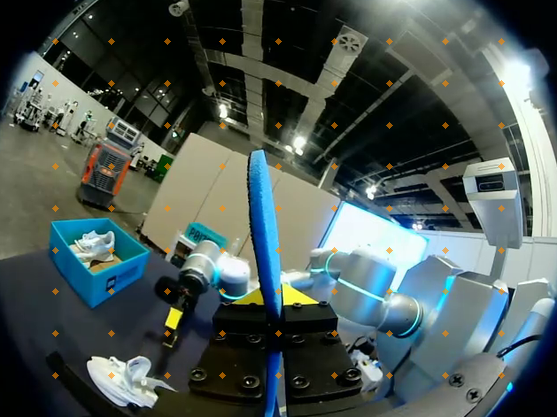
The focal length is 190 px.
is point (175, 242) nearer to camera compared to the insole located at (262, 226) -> no
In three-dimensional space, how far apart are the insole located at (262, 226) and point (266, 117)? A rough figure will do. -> I'd say 23 feet.
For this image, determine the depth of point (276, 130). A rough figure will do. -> Maybe 22 feet.
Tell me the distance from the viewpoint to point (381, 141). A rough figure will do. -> Somewhere near 15 feet.
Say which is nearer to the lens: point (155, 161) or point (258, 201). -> Point (258, 201) sits closer.
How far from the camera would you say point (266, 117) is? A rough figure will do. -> Roughly 20 feet from the viewpoint.
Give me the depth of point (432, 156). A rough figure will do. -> Depth: 12 feet.
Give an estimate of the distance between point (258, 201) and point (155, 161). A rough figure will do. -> Around 25 feet.
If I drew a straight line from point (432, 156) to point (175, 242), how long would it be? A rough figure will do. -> roughly 19 feet
